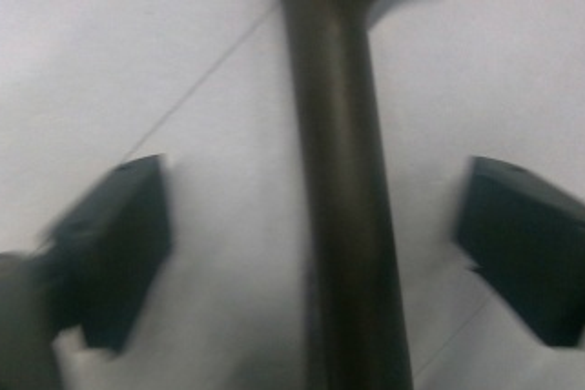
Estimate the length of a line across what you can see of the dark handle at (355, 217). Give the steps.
Physical size ~ 1.7 cm
Edge pixels: (312, 222), (390, 213)
Apparent size = sqrt((390 - 312)**2 + (222 - 213)**2) = 79 px
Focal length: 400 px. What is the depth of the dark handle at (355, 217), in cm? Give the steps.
Depth = focal length * physical size / apparent size = 400 * 1.7 / 79 = 8.6 cm
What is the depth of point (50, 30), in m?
0.100
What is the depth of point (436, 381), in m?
0.103
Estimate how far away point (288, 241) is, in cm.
10.2
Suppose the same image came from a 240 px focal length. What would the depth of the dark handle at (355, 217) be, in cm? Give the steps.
Depth = focal length * physical size / apparent size = 240 * 1.7 / 79 = 5.2 cm
